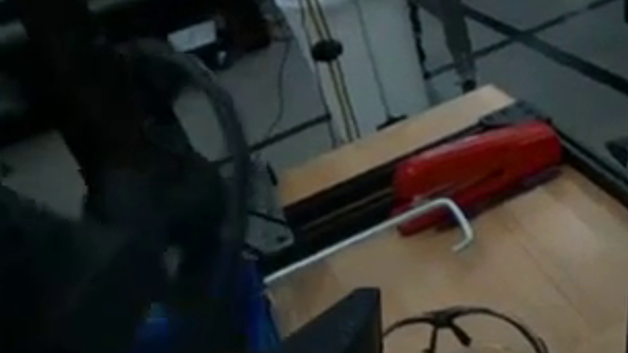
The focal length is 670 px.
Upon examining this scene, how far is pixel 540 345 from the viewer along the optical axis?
44.1 centimetres

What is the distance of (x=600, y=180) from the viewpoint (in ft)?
1.954

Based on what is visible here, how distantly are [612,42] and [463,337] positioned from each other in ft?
7.841

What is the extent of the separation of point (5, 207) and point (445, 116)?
59.2 centimetres

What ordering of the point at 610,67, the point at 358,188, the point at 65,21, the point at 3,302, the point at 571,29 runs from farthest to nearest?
the point at 571,29 > the point at 610,67 > the point at 358,188 > the point at 65,21 > the point at 3,302

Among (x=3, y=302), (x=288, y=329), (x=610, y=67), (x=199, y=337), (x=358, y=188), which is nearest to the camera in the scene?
(x=3, y=302)

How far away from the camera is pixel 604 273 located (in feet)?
1.662

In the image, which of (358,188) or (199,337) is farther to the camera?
(358,188)

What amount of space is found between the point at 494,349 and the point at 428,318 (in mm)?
55

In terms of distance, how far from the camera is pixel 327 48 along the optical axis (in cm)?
129.5

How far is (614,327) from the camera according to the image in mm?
461

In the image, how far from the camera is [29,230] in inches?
11.96

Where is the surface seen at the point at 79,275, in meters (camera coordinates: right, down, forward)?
(-0.097, 0.042, 0.304)

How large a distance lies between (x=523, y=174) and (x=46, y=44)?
0.420 m

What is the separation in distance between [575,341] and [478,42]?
8.681ft

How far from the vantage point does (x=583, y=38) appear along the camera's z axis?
264.6 centimetres

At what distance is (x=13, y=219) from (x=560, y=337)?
1.187 ft

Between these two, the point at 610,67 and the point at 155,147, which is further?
the point at 610,67

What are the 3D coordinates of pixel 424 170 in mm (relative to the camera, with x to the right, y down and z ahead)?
(106, -6, 629)

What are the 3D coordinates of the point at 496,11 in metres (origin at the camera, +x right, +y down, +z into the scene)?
(0.884, -0.801, 3.163)

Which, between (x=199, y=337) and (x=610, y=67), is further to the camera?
(x=610, y=67)

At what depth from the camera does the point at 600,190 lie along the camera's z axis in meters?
0.594

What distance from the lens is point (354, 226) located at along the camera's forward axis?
675 mm
